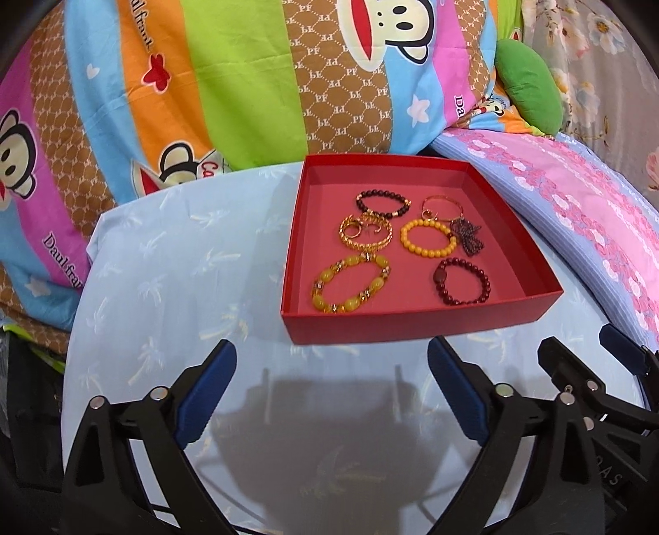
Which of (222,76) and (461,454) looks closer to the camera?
(461,454)

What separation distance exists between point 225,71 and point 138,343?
0.347m

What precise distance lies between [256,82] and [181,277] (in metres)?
0.276

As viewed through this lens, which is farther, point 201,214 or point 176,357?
point 201,214

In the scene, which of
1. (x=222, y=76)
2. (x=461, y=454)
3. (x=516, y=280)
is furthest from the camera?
(x=222, y=76)

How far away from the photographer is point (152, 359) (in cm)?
18.1

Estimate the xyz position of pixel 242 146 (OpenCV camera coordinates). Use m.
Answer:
(-0.130, -0.180, 0.333)

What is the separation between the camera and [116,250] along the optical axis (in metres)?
0.280

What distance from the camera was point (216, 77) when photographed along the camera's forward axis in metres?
0.245

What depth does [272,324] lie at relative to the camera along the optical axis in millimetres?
208

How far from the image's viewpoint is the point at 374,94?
321 millimetres

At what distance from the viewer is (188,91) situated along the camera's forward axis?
248mm

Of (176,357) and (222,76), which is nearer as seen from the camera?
(176,357)

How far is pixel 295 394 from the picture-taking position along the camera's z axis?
168 mm

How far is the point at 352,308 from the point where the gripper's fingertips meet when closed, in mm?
79

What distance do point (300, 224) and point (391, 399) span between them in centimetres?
17.9

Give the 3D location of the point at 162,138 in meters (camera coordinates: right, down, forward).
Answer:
(-0.255, -0.196, 0.287)

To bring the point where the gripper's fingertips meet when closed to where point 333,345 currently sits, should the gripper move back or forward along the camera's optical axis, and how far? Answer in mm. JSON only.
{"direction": "forward", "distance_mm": 62}

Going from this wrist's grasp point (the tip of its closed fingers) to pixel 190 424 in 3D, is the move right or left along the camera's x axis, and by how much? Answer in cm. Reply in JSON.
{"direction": "left", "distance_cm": 4.2}

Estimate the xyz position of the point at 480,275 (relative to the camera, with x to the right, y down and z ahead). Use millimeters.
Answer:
(154, 8, 227)

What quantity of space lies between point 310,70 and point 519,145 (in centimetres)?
48.7

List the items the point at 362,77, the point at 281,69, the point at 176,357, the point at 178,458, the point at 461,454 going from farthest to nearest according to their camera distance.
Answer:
1. the point at 362,77
2. the point at 281,69
3. the point at 176,357
4. the point at 461,454
5. the point at 178,458

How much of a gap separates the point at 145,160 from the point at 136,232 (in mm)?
116

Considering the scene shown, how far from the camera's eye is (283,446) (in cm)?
14.2

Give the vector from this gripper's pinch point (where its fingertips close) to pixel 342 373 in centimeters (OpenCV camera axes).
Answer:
(1.0, 4.5, 4.7)

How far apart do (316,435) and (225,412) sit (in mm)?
70

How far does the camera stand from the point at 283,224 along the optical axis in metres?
0.294
